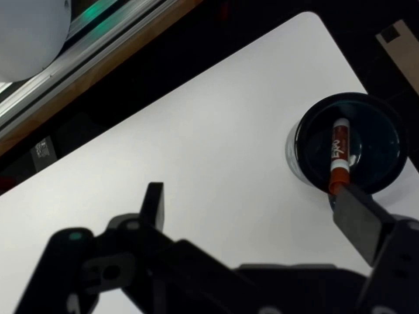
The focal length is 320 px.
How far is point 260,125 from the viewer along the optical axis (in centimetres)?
41.6

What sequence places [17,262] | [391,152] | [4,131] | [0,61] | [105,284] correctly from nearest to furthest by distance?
[105,284] → [0,61] → [391,152] → [4,131] → [17,262]

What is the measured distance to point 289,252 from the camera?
0.41 meters

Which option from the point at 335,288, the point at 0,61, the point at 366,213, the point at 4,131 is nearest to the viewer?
the point at 335,288

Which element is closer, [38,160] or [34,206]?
[34,206]

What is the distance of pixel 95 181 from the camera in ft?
1.41

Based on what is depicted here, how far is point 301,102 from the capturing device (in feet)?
1.36

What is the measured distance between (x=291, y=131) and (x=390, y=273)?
326 mm

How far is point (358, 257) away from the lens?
406 mm

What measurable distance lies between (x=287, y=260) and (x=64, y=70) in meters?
0.36

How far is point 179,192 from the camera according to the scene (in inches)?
16.61

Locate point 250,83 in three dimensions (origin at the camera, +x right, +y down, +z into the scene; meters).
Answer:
(0.051, -0.095, 0.418)

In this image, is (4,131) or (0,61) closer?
(0,61)

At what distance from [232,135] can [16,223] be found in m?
0.33

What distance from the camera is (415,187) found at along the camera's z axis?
403 mm

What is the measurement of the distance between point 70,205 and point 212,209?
0.642 ft

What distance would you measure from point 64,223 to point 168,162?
17.0 centimetres

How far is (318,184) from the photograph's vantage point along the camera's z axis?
0.32 metres

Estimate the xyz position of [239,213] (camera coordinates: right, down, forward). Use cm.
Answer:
(3.7, 7.3, 41.7)

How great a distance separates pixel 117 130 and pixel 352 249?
33.8 cm

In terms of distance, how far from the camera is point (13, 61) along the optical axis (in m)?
0.31

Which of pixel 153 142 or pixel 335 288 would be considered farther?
pixel 153 142

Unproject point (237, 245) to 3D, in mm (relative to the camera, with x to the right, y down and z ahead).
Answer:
(36, 114, 416)
